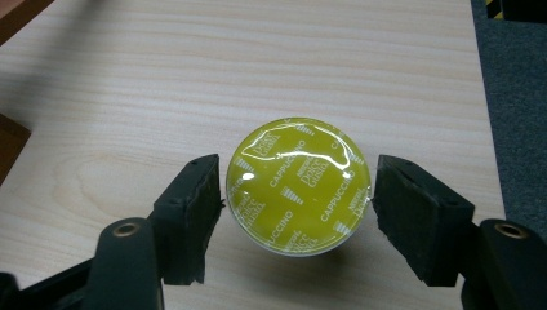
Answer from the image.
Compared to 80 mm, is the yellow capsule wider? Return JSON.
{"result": false}
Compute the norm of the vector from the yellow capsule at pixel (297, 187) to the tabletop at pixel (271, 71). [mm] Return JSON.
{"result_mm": 104}
